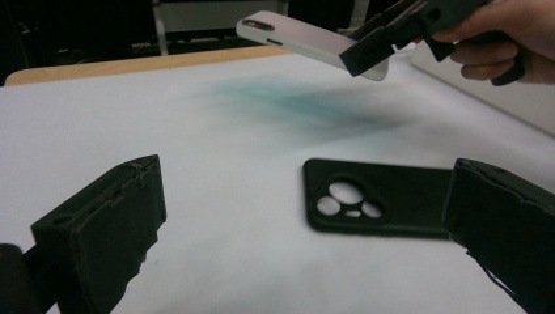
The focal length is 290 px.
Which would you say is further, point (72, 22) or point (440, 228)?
point (72, 22)

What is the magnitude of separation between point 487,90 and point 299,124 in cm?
28.6

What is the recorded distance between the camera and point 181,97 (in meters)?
0.343

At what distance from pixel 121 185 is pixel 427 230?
211 mm

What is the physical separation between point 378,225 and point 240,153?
0.139 meters

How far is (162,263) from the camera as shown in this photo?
0.184m

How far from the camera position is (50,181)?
0.227 m

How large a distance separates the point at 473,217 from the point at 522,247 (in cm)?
1.4

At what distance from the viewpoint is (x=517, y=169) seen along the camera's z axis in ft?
0.969

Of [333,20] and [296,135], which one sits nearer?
[296,135]

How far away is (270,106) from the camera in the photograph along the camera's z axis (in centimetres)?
34.5

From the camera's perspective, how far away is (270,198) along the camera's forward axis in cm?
23.4

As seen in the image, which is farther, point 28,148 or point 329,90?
point 329,90

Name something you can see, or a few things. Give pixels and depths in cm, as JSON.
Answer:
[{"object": "lifted phone", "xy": [295, 34], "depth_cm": 27.0}, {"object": "case", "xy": [381, 196], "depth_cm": 23.0}]

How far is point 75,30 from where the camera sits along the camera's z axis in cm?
155.6

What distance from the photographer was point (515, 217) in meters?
0.069

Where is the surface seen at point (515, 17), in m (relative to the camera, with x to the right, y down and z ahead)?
(0.181, -0.107, 0.215)

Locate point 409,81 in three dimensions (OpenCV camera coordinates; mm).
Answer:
(203, -117, 438)
